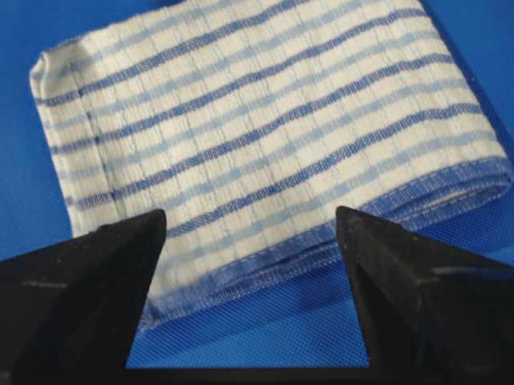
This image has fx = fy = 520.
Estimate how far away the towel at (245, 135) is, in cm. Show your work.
Real span ≈ 17.4 cm
Edge pixels: (64, 200), (453, 62)
Span in the image = √((453 - 64)² + (200 - 62)²) = 413 px
Distance = focal length × real span / span in the image = 520 × 17.4 / 413 = 21.9 cm
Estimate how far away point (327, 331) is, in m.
0.21
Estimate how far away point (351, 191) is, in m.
0.21
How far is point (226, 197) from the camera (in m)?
0.22
